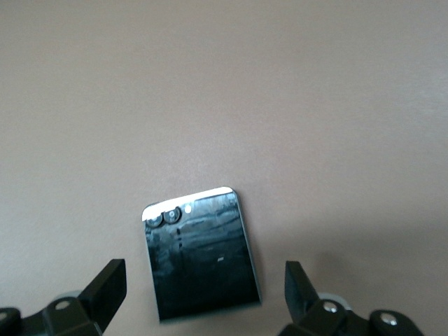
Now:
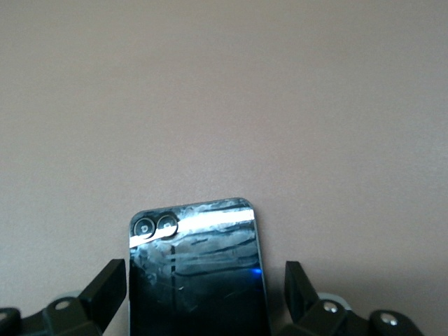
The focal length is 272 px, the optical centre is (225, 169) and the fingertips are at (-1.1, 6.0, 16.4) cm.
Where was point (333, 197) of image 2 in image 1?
[298, 177]
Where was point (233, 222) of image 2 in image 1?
[221, 205]
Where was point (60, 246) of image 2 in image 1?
[88, 236]
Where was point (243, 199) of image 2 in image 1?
[228, 187]
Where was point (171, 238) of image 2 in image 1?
[176, 223]
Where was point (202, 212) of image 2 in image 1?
[197, 200]
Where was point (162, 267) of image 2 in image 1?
[172, 245]
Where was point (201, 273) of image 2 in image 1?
[202, 246]
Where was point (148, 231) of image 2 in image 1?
[158, 219]
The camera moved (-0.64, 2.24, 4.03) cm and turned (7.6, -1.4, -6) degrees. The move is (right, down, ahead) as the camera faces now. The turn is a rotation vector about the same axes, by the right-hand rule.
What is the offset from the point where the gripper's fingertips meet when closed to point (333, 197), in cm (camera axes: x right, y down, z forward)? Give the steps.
In image 1: (298, 177)
Lens distortion: small
With the camera's turn undone = (298, 177) rotated by (-7.6, 1.4, 6) degrees = (303, 222)
Disparity in x = 303 - 333 = -30 px
Pixels from centre = 303 - 225 = 78 px
Depth = (focal length * move right - pixels from centre * move ahead) / disparity = (272 * (-0.64) - 78 * 4.03) / (-30) = (-174.08 - 314.34) / (-30) = -488.42 / (-30) = 16.3 cm
Right of the camera = (x - centre x) * depth / focal length = (333 - 225) * 16.3 / 272 = 6.5 cm
Down from the camera = (y - centre y) * depth / focal length = (197 - 169) * 16.3 / 272 = 1.7 cm
From the fingertips = (right, down, depth) - fingertips = (6.5, 1.7, 16.3) - (-1.1, 6.0, 16.4) = (7.6, -4.3, -0.1) cm
Between the fingers? no
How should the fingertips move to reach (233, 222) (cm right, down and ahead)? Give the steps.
In image 1: (221, 205)
Lens distortion: small
With the camera's turn undone = (221, 205) rotated by (-7.6, 1.4, 6) degrees = (222, 242)
Disparity in y = 242 - 222 = 20 px
Pixels from centre = 242 - 169 = 73 px
Depth = (focal length * move down - pixels from centre * move ahead) / disparity = (272 * 2.24 - 73 * 4.03) / 20 = (609.28 - 294.19) / 20 = 315.09 / 20 = 15.8 cm
Right of the camera = (x - centre x) * depth / focal length = (233 - 225) * 15.8 / 272 = 0.5 cm
Down from the camera = (y - centre y) * depth / focal length = (222 - 169) * 15.8 / 272 = 3.1 cm
From the fingertips = (right, down, depth) - fingertips = (0.5, 3.1, 15.8) - (-1.1, 6.0, 16.4) = (1.6, -2.9, -0.6) cm
Between the fingers? no
